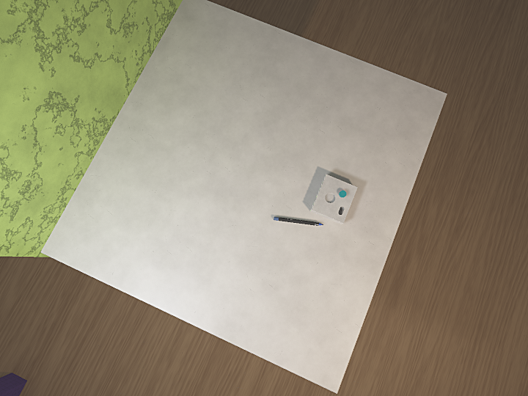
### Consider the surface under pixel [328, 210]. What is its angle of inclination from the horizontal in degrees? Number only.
0

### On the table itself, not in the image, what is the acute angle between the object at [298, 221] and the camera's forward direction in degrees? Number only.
82

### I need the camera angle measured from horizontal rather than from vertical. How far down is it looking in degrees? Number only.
79

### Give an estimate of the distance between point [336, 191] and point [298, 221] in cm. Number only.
10

